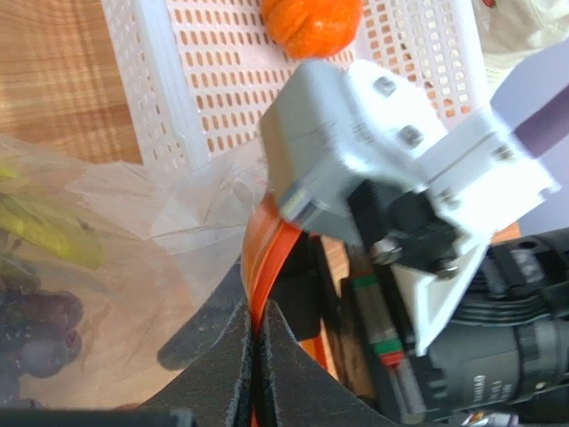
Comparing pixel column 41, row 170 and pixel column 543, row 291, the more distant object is pixel column 41, row 170.
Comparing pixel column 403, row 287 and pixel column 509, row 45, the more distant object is pixel column 509, row 45.
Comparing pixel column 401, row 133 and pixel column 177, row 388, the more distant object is pixel column 401, row 133.
